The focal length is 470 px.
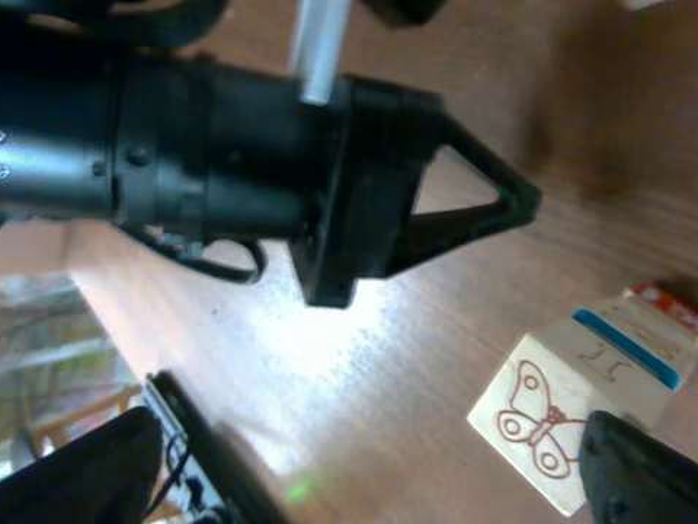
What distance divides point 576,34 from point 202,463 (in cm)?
43.6

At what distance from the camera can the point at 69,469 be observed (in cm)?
7.0

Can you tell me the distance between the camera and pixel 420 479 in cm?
28.5

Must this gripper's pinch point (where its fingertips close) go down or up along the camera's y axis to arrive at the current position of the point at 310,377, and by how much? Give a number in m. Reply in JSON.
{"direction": "down", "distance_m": 0.051}

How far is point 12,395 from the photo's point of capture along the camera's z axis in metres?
1.915

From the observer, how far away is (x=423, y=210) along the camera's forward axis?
264mm

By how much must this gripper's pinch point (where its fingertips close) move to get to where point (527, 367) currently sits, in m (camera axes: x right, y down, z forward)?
(0.040, -0.008, 0.020)

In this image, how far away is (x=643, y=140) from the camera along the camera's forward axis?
186 millimetres

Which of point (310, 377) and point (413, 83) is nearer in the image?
point (413, 83)

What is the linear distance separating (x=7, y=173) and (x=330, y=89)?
9.2 centimetres

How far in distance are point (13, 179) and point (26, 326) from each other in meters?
2.231

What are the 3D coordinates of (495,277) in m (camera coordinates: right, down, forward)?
(0.075, 0.008, 0.238)

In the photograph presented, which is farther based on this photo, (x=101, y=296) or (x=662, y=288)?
(x=101, y=296)

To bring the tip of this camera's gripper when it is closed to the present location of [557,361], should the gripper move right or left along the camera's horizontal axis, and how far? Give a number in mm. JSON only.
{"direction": "right", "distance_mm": 46}

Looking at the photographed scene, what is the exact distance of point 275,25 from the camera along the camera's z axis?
0.341m

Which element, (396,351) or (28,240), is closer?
(396,351)

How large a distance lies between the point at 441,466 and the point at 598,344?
178mm

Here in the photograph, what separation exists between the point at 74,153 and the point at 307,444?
0.286 meters

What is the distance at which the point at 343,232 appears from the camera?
0.133m

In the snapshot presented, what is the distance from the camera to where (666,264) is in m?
0.184

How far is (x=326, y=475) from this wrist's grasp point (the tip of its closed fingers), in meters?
0.280

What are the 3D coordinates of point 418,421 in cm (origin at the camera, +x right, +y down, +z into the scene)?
(4.2, 9.6, 28.2)

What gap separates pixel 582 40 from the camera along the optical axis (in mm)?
199

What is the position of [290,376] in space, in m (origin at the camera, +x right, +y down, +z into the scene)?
(-0.045, 0.088, 0.367)

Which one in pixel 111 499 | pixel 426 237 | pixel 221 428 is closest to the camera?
pixel 111 499

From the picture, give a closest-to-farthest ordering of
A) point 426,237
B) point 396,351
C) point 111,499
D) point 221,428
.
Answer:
point 111,499, point 426,237, point 396,351, point 221,428

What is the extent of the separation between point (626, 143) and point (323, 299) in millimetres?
146
